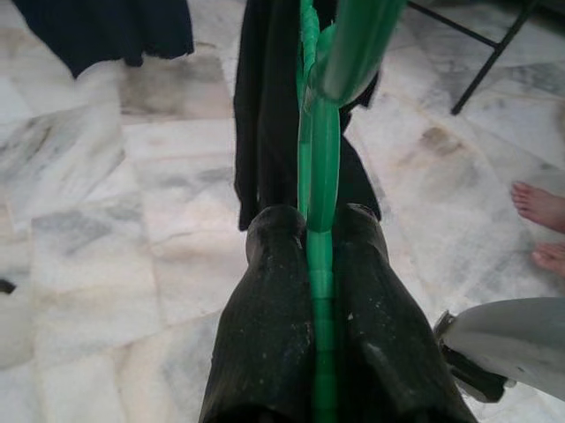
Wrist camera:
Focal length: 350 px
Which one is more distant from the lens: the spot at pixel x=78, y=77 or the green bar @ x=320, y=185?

The spot at pixel x=78, y=77.

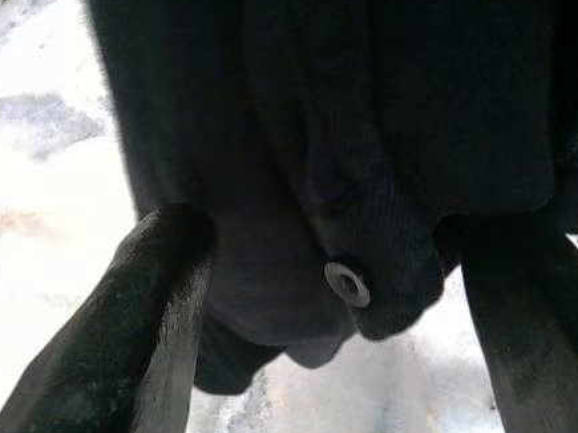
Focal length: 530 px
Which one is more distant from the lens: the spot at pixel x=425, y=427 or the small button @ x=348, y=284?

The spot at pixel x=425, y=427.

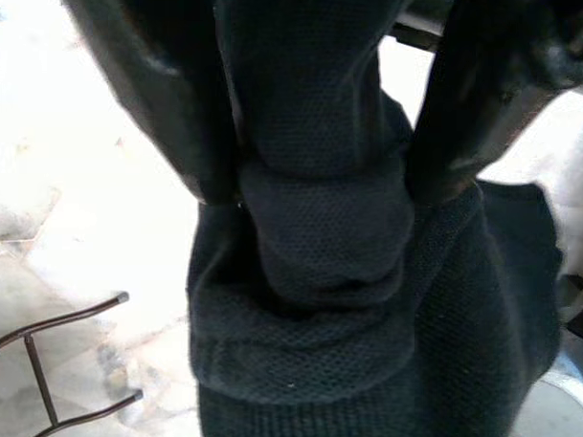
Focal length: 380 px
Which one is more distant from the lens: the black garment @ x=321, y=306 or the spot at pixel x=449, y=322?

The spot at pixel x=449, y=322.

